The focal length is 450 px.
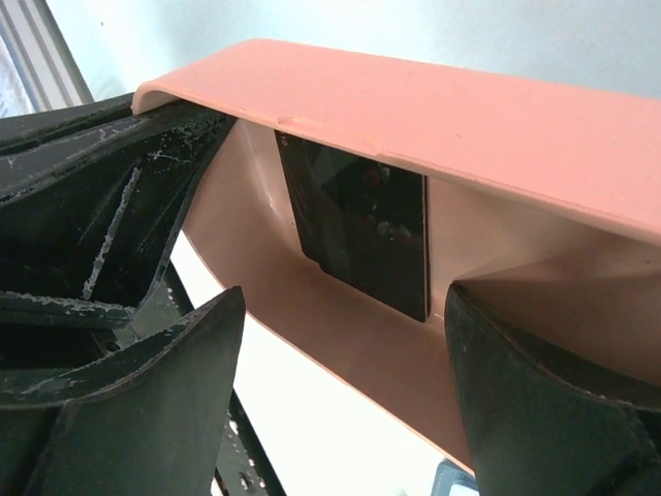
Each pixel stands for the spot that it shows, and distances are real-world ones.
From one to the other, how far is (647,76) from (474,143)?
0.197 metres

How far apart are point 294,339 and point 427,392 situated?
0.054 metres

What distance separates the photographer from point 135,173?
0.144 m

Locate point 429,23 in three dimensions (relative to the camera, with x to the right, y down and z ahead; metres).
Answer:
(0.059, -0.133, 0.260)

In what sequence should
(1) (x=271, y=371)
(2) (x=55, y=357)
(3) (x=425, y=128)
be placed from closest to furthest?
1. (3) (x=425, y=128)
2. (2) (x=55, y=357)
3. (1) (x=271, y=371)

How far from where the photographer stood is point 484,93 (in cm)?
8.4

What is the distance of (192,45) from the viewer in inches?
14.11

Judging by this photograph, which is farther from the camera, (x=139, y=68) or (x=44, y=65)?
(x=44, y=65)

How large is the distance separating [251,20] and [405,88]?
11.04 inches

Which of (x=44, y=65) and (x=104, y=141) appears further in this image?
(x=44, y=65)

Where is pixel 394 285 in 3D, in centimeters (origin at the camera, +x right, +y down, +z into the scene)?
(2.4, 1.4, 16.3)

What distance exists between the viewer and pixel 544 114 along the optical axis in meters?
0.074

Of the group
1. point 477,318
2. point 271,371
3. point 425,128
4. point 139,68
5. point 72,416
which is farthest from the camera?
point 139,68

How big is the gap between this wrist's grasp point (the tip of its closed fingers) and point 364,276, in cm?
2.5

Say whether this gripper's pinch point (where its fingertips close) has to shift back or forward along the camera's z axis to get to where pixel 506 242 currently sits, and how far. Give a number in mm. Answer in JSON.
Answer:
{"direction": "back", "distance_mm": 31}

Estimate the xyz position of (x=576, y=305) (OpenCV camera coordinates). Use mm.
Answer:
(62, 14, 108)

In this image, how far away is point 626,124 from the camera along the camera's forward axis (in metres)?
0.068

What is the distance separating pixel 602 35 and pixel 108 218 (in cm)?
23.9

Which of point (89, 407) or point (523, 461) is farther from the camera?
point (523, 461)

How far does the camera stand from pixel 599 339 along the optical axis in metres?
0.105

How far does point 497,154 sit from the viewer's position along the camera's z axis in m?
0.069

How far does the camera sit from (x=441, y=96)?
0.086 m

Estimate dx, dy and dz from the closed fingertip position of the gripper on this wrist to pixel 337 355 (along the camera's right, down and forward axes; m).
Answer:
(-0.002, 0.023, 0.017)

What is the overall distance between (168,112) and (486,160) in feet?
0.355

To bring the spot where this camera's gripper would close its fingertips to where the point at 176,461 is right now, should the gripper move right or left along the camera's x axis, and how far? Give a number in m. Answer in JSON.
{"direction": "left", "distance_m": 0.036}

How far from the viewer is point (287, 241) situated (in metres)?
0.196

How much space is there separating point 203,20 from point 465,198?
1.031 ft
